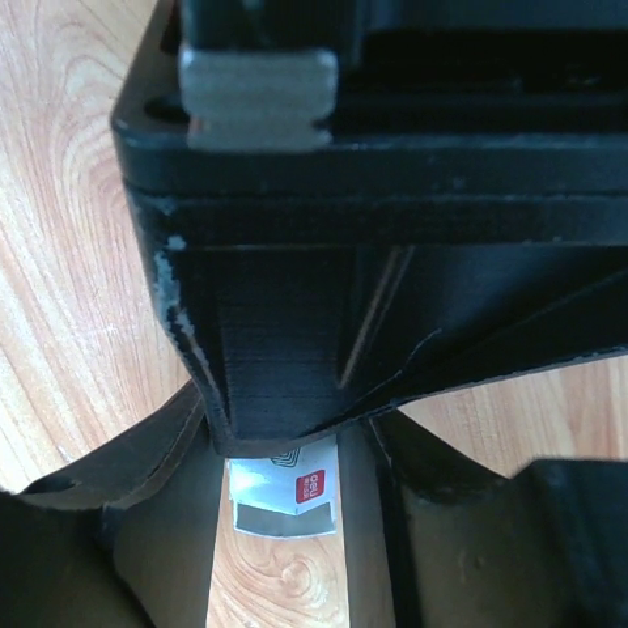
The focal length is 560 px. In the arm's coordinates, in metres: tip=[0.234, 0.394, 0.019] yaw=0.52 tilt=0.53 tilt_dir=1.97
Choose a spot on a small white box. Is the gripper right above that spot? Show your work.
Small white box: pixel (283, 487)
Going straight down, the gripper lands at: (257, 378)
Error right in the picture ≈ 0.006 m
Error up in the picture ≈ -0.026 m
Picture right, in the arm's axes = (cos(yaw), sin(yaw)) = (cos(0.52), sin(0.52)) = (0.868, 0.497)
Picture up, in the arm's axes = (-sin(yaw), cos(yaw)) = (-0.497, 0.868)
Move = error right * picture right + error up * picture up = 0.006 * (0.868, 0.497) + (-0.026) * (-0.497, 0.868) = (0.018, -0.020) m
Target = tip + move = (0.234, 0.394) + (0.018, -0.020) = (0.252, 0.374) m
Length of the move = sqrt(0.018^2 + (-0.020)^2) = 0.027 m
Lined up (within 0.02 m)? 0.027 >= 0.02, so no
